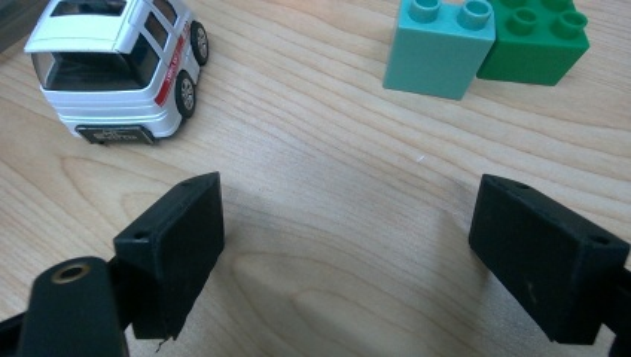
**Question:** Roughly how far is the spot at pixel <258, 112> from the spot at pixel <476, 234> in the actual scene?
**Answer:** Around 3.4 in

**Question:** The spot at pixel <49, 246> is how far from the camera?
**Answer:** Around 4.0 in

**Question:** Which one's further back, the spot at pixel <386, 15> or the spot at pixel <476, 234>?
**Answer:** The spot at pixel <386, 15>

**Question:** Let me know the depth of the spot at pixel <548, 92>.
**Answer:** Around 5.1 in

**Question:** What distance is the spot at pixel <521, 229> from the camera at?
**Answer:** Around 2.8 in

**Question:** Which lies at the greater depth: the spot at pixel <299, 325> or the spot at pixel <258, 112>?
**Answer:** The spot at pixel <258, 112>

